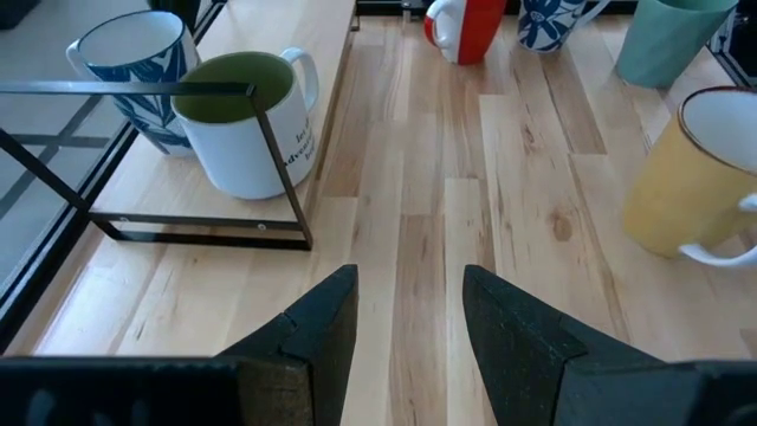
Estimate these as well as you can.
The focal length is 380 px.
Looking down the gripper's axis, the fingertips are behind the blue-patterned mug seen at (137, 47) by 24.4cm.
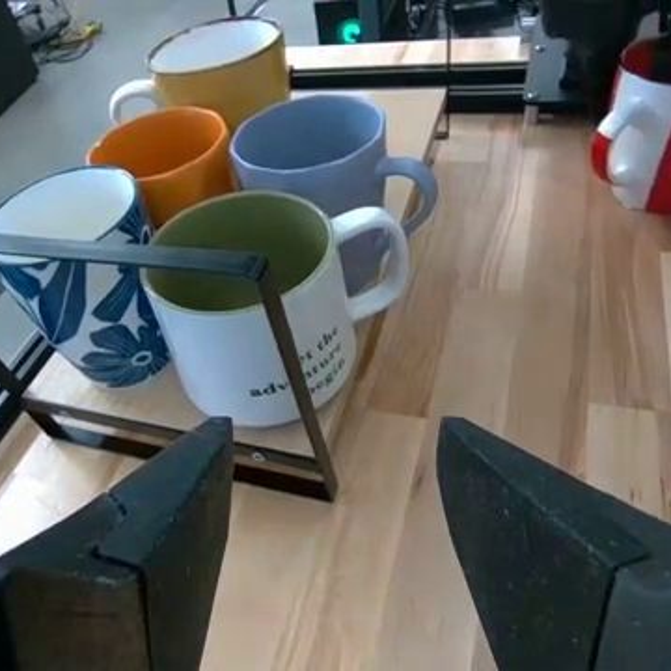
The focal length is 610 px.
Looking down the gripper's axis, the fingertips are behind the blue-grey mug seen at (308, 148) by 29.6cm.
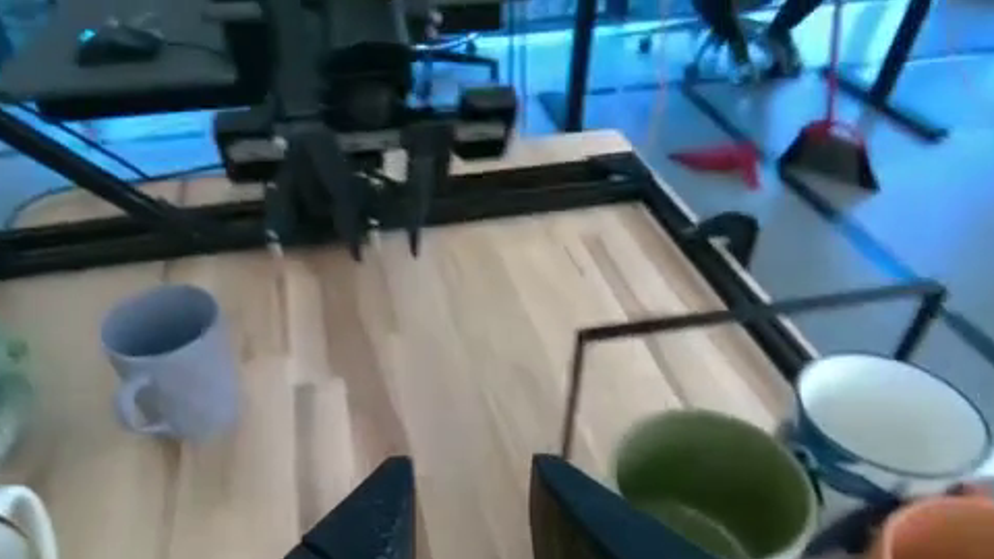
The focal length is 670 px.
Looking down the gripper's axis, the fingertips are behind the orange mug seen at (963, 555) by 16.2cm.
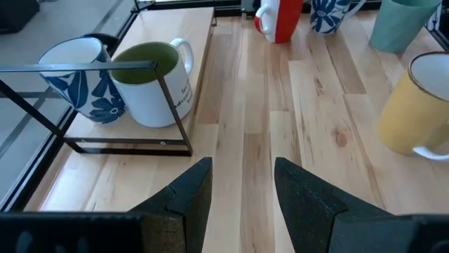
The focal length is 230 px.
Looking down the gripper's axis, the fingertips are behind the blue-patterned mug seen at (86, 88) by 18.8cm.
